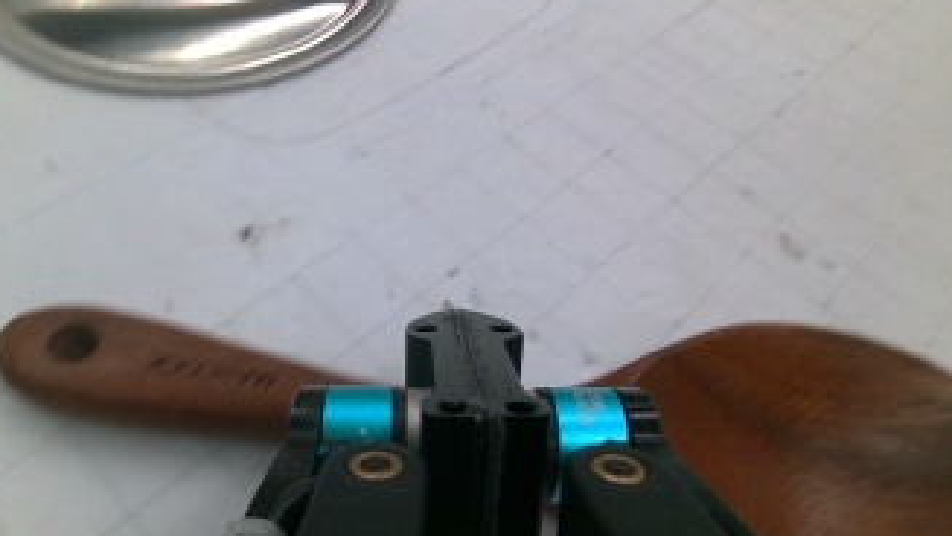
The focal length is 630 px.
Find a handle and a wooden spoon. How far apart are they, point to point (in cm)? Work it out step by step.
Handle: pixel (106, 365), depth ≈ 12.6 cm
Wooden spoon: pixel (839, 441), depth ≈ 12.9 cm
Difference across the image ≈ 15.0 cm
Depth difference = 12.9 - 12.6 = 0.3 cm
Distance = sqrt(difference across the image^2 + depth difference^2) = sqrt(15.0^2 + 0.3^2) = 15.0 cm
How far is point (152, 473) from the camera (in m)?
0.127
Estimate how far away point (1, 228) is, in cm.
15.6
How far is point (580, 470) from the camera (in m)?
0.065
